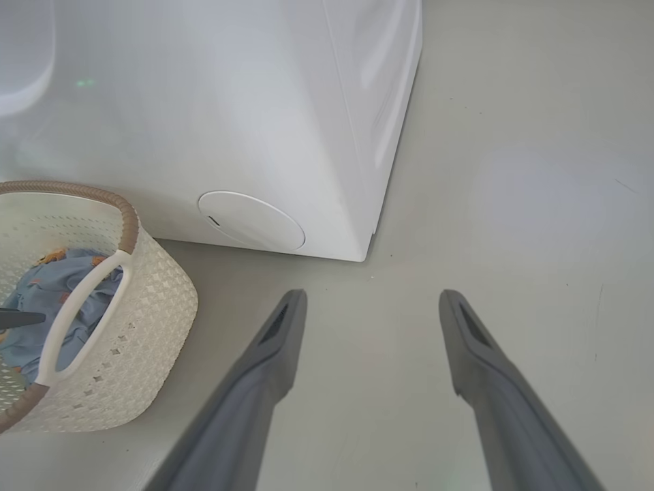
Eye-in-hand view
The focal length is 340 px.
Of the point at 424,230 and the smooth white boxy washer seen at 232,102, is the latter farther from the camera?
no
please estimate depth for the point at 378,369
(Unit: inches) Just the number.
12.5
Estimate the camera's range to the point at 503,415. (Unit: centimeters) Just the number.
6.0
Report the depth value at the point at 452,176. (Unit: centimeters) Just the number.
41.3
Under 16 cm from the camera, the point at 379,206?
no
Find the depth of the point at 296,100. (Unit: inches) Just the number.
7.6
